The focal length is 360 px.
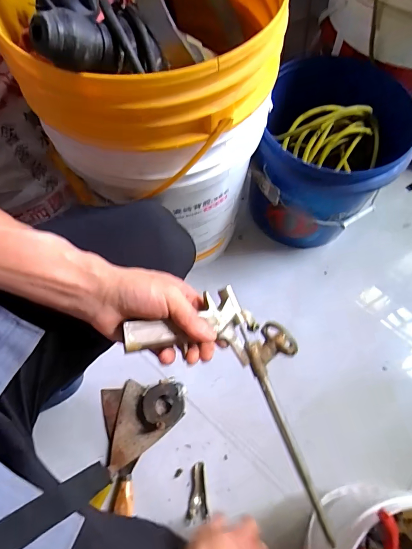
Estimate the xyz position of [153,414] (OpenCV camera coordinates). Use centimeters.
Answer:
(-8.6, 23.0, 59.8)

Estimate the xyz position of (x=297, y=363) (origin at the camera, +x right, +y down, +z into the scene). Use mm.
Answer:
(174, 169, 683)

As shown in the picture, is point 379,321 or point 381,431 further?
point 379,321

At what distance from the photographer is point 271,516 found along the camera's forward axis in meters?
0.574

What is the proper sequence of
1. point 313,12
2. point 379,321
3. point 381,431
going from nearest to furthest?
point 381,431 → point 379,321 → point 313,12

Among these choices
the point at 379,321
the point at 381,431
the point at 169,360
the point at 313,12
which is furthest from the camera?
the point at 313,12

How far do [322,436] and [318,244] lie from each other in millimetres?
368

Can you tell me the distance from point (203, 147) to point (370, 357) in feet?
1.683

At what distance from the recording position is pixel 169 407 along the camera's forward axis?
0.616 metres

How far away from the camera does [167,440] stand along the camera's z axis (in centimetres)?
61.4

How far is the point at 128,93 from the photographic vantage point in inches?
12.40

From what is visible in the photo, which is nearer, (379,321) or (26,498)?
(26,498)

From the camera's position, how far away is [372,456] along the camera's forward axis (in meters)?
0.578

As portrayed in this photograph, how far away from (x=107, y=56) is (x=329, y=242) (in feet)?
1.881

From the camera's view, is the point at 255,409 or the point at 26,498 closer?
the point at 26,498

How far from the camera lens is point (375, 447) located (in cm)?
58.5

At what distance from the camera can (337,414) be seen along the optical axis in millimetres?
628

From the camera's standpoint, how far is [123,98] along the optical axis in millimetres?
319

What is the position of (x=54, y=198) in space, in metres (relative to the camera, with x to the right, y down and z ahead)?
(-0.266, -0.134, 0.631)

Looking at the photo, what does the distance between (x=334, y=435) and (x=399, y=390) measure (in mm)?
144

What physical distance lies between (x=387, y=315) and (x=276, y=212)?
0.294 m

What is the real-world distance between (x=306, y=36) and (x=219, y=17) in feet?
1.706

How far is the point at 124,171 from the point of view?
411mm
